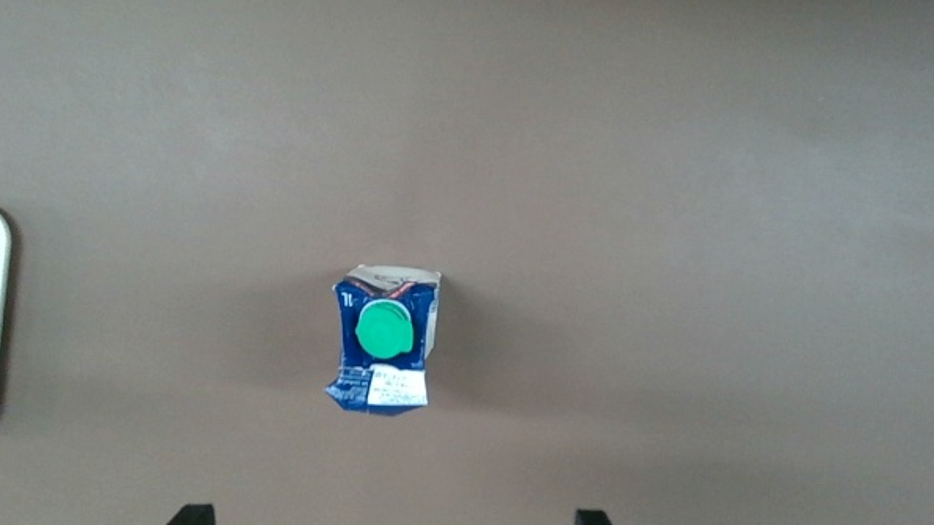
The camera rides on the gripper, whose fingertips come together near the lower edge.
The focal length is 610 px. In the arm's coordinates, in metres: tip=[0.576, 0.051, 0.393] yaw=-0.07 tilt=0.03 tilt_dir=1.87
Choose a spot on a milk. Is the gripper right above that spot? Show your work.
Milk: at (382, 335)
Going straight down, the gripper lands at: (424, 372)
Offset right in the image ~ -0.023 m
Offset up in the image ~ 0.024 m
Image right, in the arm's axes = (cos(yaw), sin(yaw)) = (cos(-0.07), sin(-0.07)) = (0.998, -0.070)
Image up, in the arm's axes = (-sin(yaw), cos(yaw)) = (0.070, 0.998)
Move = offset right * image right + offset up * image up = -0.023 * (0.998, -0.070) + 0.024 * (0.070, 0.998) = (-0.021, 0.026) m
Goal = tip + move = (0.576, 0.051) + (-0.021, 0.026) = (0.555, 0.077) m
Length of the move = sqrt((-0.021)**2 + 0.026**2) = 0.033 m
Lined up (within 0.02 m)? 0.033 >= 0.02, so no
